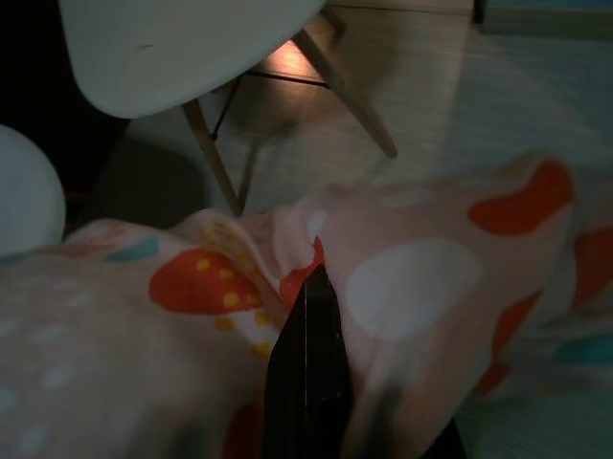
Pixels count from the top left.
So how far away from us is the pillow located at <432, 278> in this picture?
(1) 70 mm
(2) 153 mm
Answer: (1)
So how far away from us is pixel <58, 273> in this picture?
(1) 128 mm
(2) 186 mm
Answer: (1)
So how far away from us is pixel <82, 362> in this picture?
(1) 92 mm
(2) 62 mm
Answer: (1)
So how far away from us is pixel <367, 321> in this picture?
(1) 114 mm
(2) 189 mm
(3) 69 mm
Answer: (3)
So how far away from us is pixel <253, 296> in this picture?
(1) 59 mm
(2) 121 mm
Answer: (2)
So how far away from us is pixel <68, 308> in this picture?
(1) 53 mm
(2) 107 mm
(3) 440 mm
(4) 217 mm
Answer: (2)
